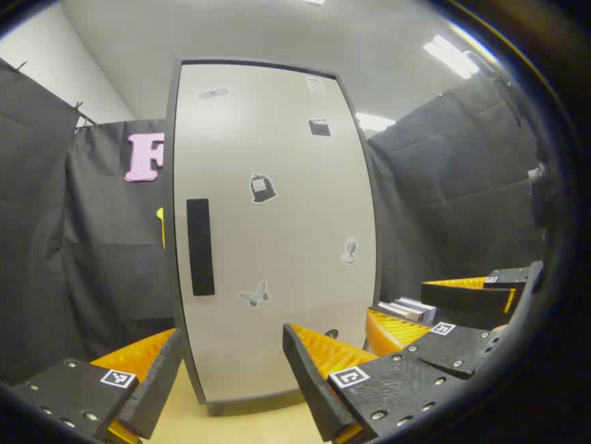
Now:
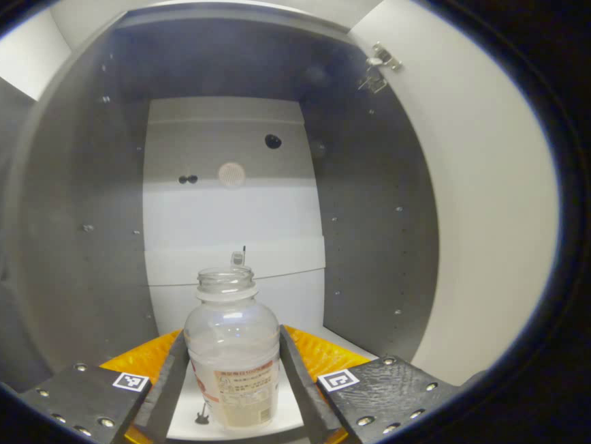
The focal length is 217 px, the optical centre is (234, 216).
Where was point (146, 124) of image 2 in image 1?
hidden
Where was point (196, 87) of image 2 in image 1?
hidden
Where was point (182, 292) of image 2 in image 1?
hidden
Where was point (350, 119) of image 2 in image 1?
hidden
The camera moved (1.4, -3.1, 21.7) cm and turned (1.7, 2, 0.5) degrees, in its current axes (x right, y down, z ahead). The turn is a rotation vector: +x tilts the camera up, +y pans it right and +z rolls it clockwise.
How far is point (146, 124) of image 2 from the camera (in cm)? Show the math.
Same point in image 1: hidden, so can't triangulate
Estimated depth ≈ 36.2 cm
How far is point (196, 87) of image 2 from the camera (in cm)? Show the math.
Same point in image 1: hidden, so can't triangulate
Estimated depth ≈ 35.8 cm
